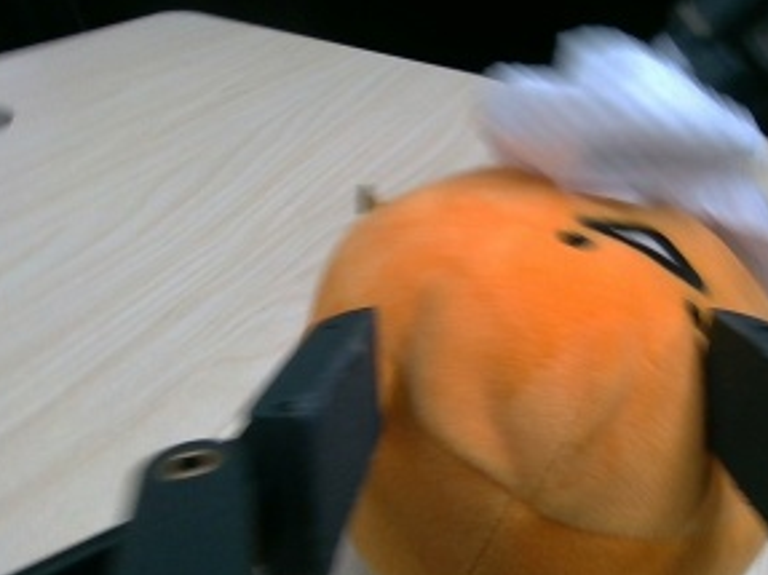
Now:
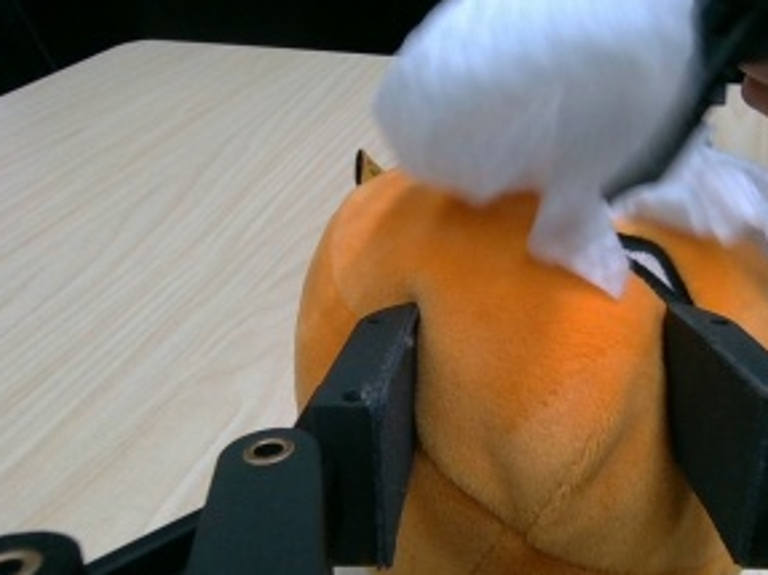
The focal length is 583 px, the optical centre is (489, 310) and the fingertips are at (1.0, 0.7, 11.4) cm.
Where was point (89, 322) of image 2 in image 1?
[108, 288]
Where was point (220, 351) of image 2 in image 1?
[240, 335]
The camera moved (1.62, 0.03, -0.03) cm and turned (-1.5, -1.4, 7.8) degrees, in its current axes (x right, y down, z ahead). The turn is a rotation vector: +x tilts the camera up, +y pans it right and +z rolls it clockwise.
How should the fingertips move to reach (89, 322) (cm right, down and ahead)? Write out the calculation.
Same point in image 1: (108, 288)
Lens distortion: small
Corrected for the turn = (108, 288) rotated by (1.5, 1.4, -7.8) degrees = (127, 323)
Disparity in x = 127 - 89 = 38 px
Pixels from centre = 127 - 489 = -362 px
Depth = (focal length × move right - pixels from centre × move ahead) / disparity = (583 × 1.62 - (-362) × (-0.03)) / 38 = (944.46 - 10.86) / 38 = 933.6 / 38 = 24.6 cm
Right of the camera ≈ -17.1 cm
Down from the camera ≈ 0.5 cm
Offset = (right, down, depth) - fingertips = (-17.1, 0.5, 24.6) - (1.0, 0.7, 11.4) = (-18.1, -0.2, 13.2) cm
Would the fingertips close on that exact spot? no
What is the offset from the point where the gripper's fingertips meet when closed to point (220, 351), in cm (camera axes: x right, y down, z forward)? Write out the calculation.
Same point in image 1: (240, 335)
Lens distortion: small
Corrected for the turn = (240, 335) rotated by (1.5, 1.4, -7.8) degrees = (262, 352)
Disparity in x = 262 - 220 = 42 px
Pixels from centre = 262 - 489 = -227 px
Depth = (focal length × move right - pixels from centre × move ahead) / disparity = (583 × 1.62 - (-227) × (-0.03)) / 42 = (944.46 - 6.81) / 42 = 937.65 / 42 = 22.3 cm
Right of the camera = (x - centre x) × depth / focal length = (220 - 489) × 22.3 / 583 = -10.3 cm
Down from the camera = (y - centre y) × depth / focal length = (351 - 310) × 22.3 / 583 = 1.6 cm
Offset = (right, down, depth) - fingertips = (-10.3, 1.6, 22.3) - (1.0, 0.7, 11.4) = (-11.3, 0.9, 10.9) cm
Would the fingertips close on that exact spot? no
